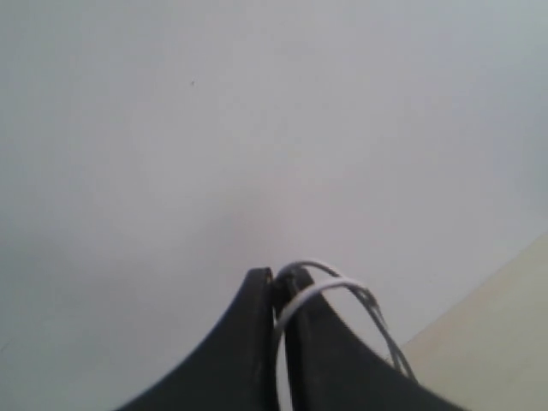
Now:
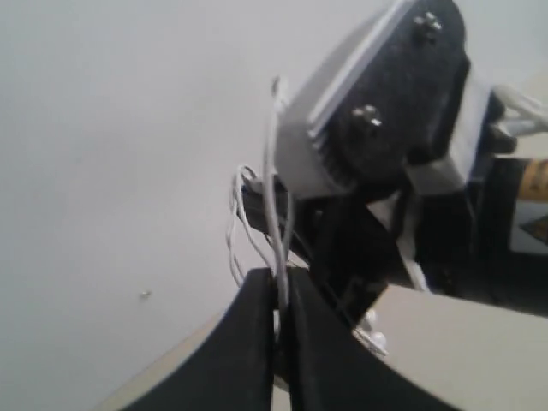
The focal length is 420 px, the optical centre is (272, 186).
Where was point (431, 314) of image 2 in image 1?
out of view
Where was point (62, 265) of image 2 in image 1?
out of view
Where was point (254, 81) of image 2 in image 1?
[280, 230]
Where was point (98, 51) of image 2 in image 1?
[117, 193]
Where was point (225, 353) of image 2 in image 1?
on the gripper
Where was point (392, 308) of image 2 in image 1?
out of view
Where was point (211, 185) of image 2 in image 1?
hidden
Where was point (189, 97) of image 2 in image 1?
[208, 244]
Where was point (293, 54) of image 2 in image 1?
[322, 204]
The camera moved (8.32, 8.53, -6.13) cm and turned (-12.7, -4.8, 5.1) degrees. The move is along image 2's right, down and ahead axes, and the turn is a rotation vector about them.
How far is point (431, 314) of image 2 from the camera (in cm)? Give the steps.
Same point in image 1: out of view, so can't triangulate
Estimated depth: about 54.1 cm
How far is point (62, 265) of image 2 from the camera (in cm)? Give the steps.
Same point in image 1: out of view, so can't triangulate
Estimated depth: about 61.6 cm
